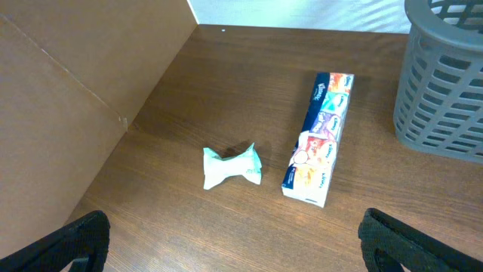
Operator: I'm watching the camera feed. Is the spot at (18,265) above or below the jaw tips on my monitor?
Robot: below
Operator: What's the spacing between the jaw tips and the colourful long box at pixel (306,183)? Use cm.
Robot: approximately 33.1 cm
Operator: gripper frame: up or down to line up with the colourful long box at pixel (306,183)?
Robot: down
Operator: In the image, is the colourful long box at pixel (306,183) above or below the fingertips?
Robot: above
